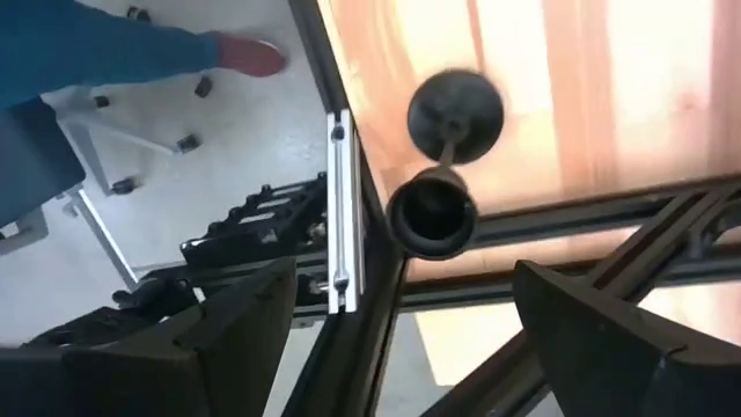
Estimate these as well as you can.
Query: Hey, is the hand aimed at the black frame rail at 372,209 to within about 3.8 centimeters?
Result: No
Query: What is the depth gap between the gripper fingertips and the black frame rail at 372,209, along the approach direction only (cm)?
Result: 19.6 centimeters
